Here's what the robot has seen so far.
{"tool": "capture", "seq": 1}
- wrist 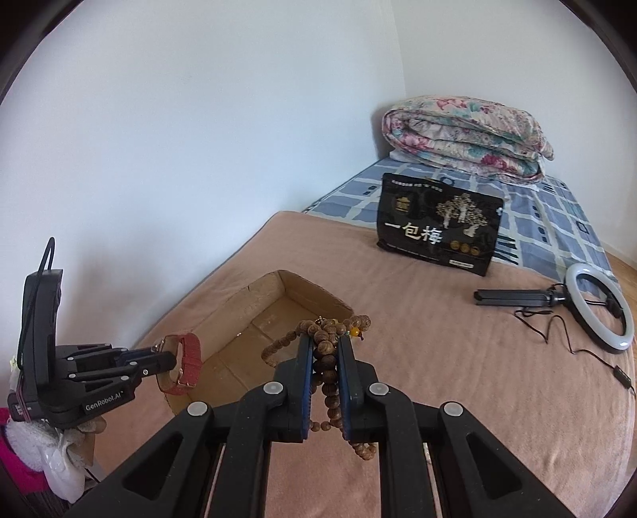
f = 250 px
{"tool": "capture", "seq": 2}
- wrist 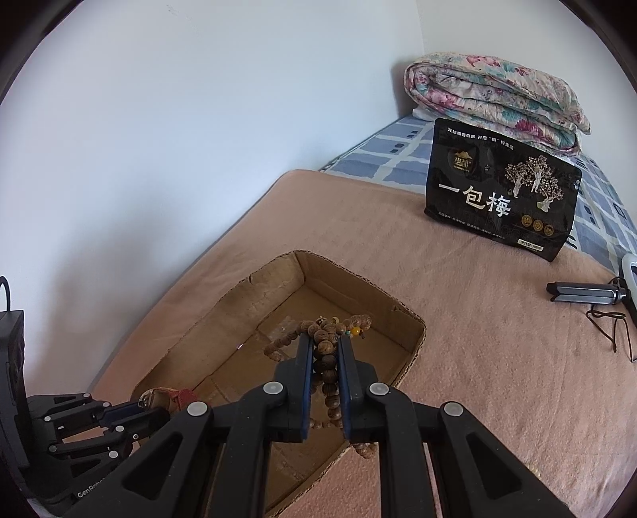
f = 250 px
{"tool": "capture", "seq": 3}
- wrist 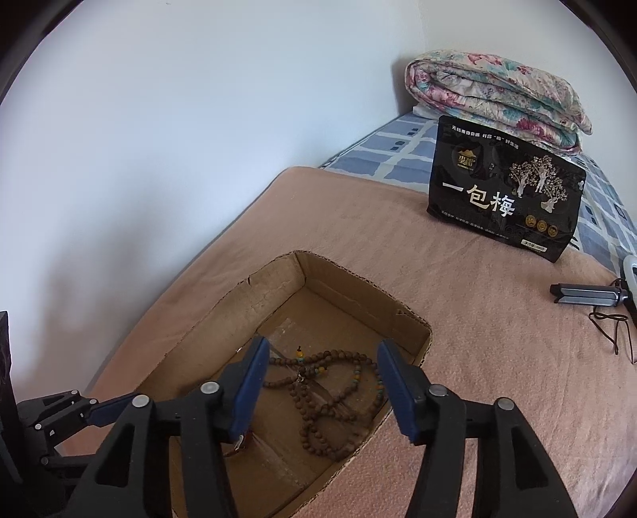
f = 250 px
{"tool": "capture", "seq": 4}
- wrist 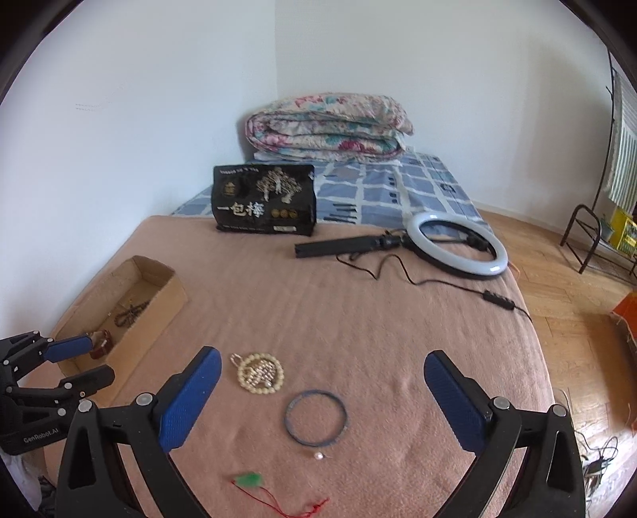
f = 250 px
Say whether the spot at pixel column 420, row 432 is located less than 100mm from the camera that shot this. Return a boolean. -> false
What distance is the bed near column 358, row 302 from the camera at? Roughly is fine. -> about 376mm
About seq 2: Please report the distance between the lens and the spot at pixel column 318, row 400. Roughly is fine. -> about 200mm
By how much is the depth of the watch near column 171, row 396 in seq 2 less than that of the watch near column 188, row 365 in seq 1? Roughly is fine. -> 36mm
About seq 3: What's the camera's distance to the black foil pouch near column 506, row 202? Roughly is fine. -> about 249mm
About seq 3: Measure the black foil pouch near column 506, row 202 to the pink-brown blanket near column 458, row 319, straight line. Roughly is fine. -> about 179mm
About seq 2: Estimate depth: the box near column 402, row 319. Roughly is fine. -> about 199mm
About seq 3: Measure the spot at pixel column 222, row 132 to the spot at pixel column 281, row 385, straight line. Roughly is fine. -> about 385mm
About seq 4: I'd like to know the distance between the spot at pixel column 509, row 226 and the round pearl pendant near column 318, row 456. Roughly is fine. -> about 1695mm
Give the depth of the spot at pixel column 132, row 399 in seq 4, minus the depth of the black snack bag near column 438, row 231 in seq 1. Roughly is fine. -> -172mm
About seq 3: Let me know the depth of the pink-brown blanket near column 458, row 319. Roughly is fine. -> about 233mm
